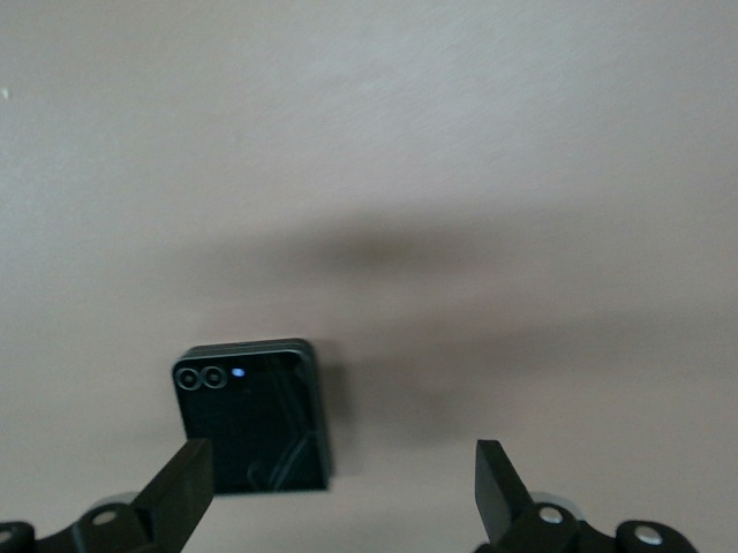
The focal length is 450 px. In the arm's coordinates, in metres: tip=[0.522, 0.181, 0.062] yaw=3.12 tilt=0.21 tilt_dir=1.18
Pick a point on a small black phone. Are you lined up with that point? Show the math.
Small black phone: pixel (247, 394)
Going straight down, the gripper lands at: (362, 364)
Error right in the image ≈ -0.057 m
Error up in the image ≈ -0.010 m
Image right, in the arm's axes = (cos(yaw), sin(yaw)) = (cos(3.12), sin(3.12)) = (-1.000, 0.022)
Image up, in the arm's axes = (-sin(yaw), cos(yaw)) = (-0.022, -1.000)
Move = error right × image right + error up × image up = -0.057 × (-1.000, 0.022) + (-0.010) × (-0.022, -1.000) = (0.057, 0.009) m
New position = tip + move = (0.522, 0.181) + (0.057, 0.009) = (0.579, 0.190) m
Distance to move = √(0.057² + 0.009²) = 0.058 m
Lined up (within 0.02 m)? 0.058 ≥ 0.02, so no
